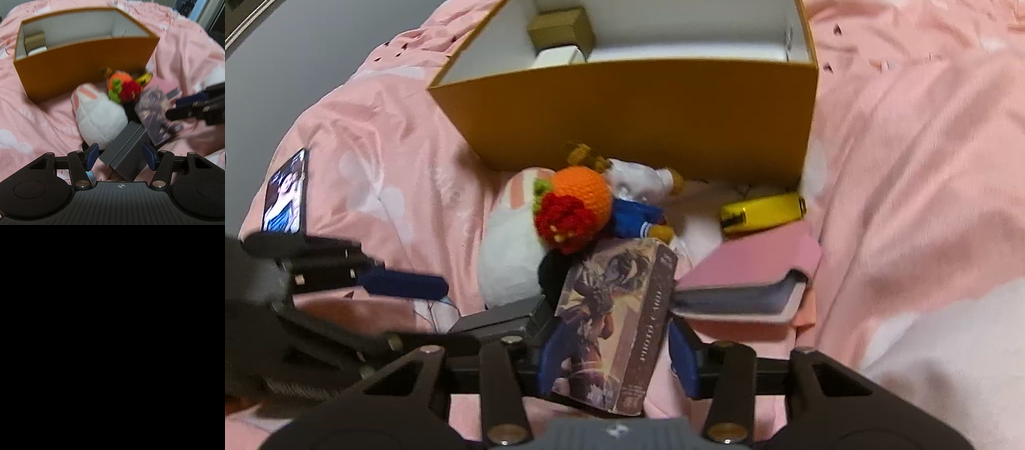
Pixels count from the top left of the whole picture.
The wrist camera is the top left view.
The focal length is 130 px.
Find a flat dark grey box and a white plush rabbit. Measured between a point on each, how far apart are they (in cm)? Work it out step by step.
Flat dark grey box: pixel (125, 151), depth ≈ 17.1 cm
White plush rabbit: pixel (99, 117), depth ≈ 18.4 cm
Gap across the image ≈ 6.0 cm
Depth gap = 18.4 − 17.1 = 1.3 cm
Straight-line distance = √(gap across the image² + depth gap²) = √(6.0² + 1.3²) = 6.1 cm
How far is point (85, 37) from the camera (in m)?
0.375
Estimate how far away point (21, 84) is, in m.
0.215
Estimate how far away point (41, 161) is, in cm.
7.7
